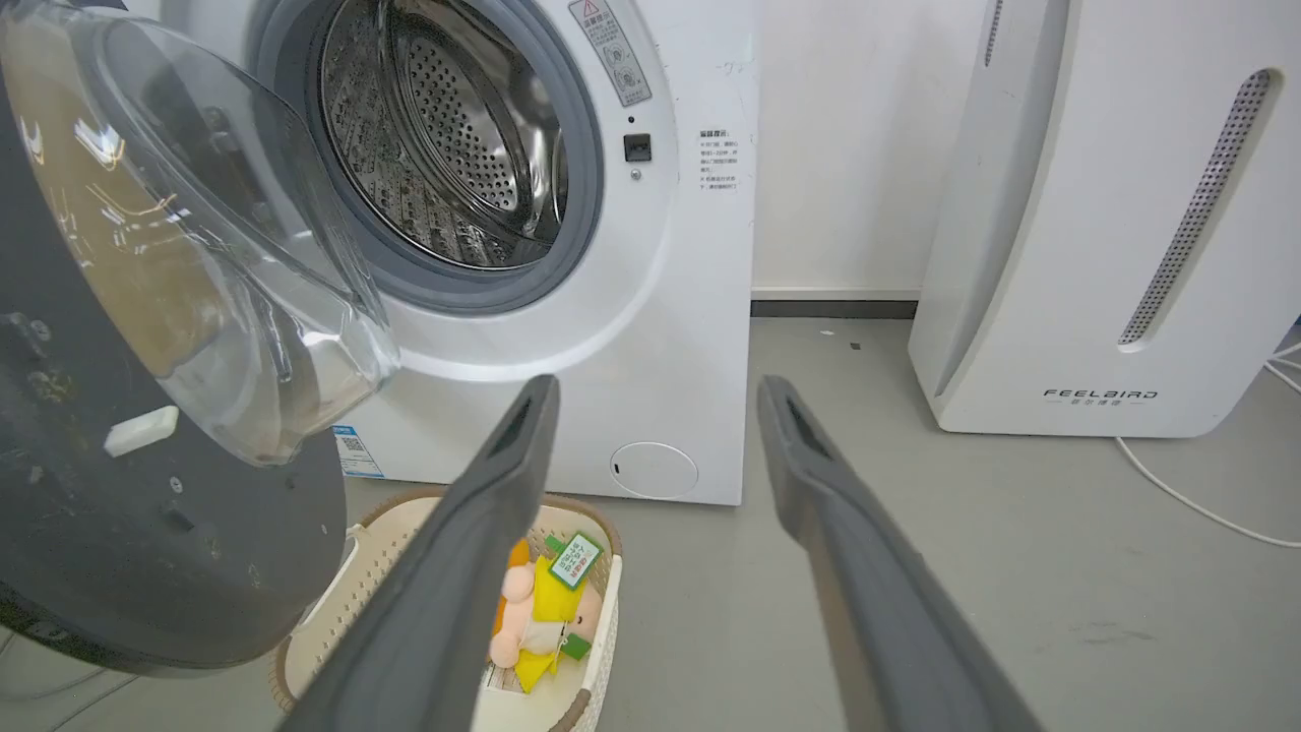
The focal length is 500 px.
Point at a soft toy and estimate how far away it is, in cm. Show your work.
Location: (553, 613)
Opposite edges: (530, 689), (555, 579)
Size in the image = √((555 − 530)² + (689 − 579)²) = 113 px
Real size ≈ 10.9 cm
Depth = focal length × real size / size in the image = 500 × 10.9 / 113 = 48.2 cm
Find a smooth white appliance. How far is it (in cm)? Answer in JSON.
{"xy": [1109, 308], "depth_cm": 57.6}
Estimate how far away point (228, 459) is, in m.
0.215
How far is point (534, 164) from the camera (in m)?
0.826
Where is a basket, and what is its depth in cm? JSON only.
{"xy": [350, 591], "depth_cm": 51.2}
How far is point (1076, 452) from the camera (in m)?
0.707
